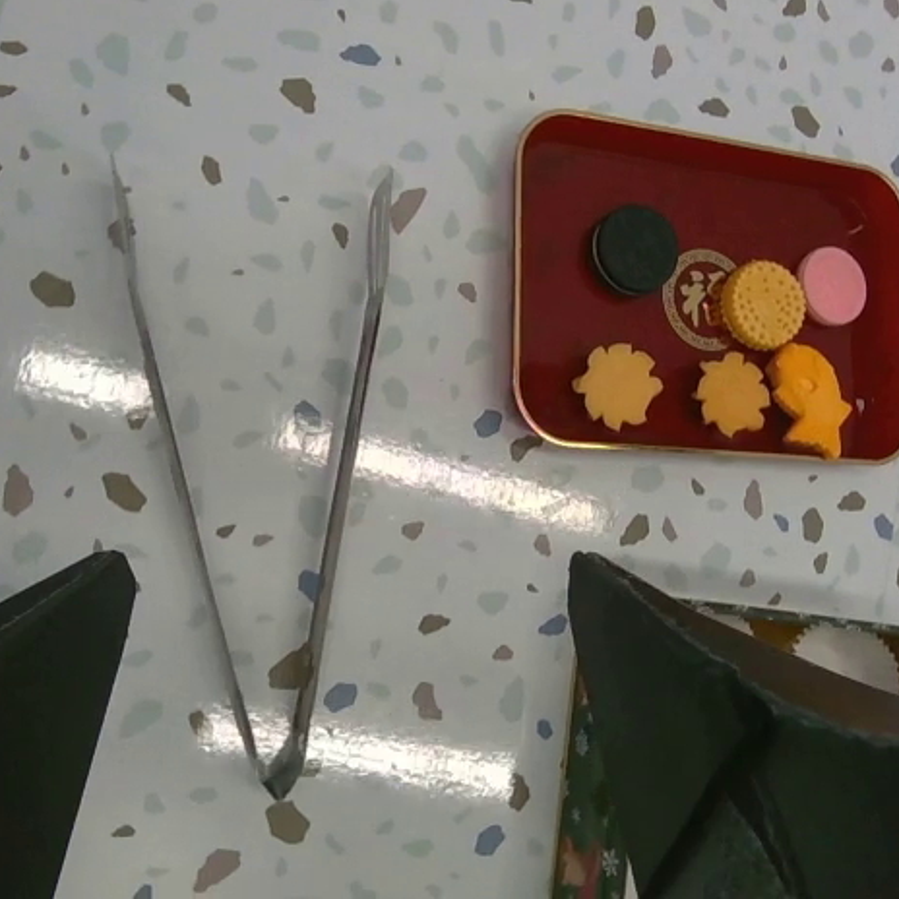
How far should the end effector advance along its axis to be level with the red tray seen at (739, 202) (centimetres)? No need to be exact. 29 centimetres
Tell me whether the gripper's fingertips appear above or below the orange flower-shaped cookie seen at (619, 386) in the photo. below
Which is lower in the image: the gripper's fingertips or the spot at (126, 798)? the spot at (126, 798)
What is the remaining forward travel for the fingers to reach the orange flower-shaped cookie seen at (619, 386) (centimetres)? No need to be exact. 18 centimetres
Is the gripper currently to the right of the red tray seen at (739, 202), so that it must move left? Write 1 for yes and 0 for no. 0
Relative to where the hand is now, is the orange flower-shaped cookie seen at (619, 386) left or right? right
